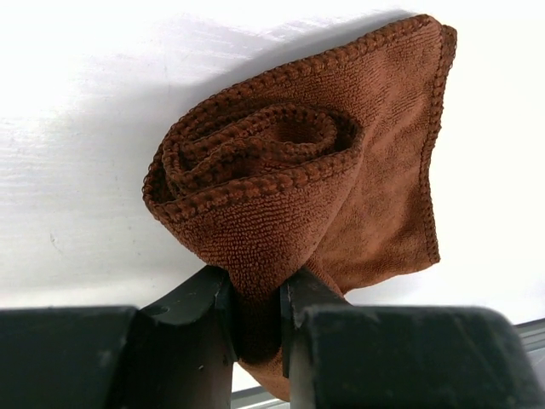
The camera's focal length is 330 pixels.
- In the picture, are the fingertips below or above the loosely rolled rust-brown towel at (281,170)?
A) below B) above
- A) below
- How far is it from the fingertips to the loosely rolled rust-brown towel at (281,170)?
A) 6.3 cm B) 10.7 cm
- A) 6.3 cm
